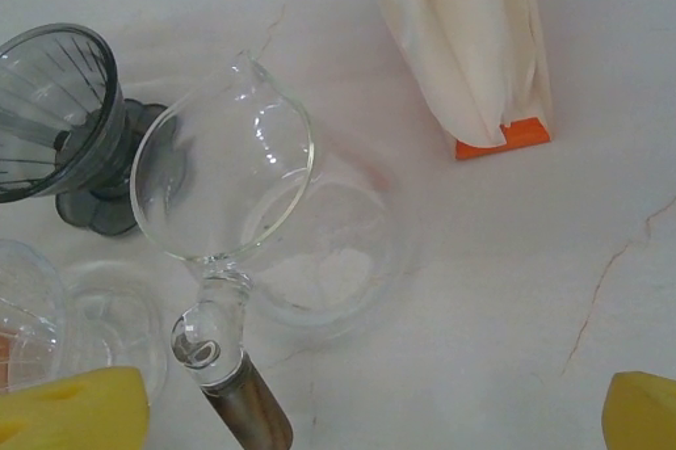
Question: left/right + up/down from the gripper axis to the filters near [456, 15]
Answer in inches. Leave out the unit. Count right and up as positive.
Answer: 1.4, 1.9

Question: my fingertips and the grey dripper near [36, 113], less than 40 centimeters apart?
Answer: yes

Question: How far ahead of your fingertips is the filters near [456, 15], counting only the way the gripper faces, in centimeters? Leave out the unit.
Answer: 16.8

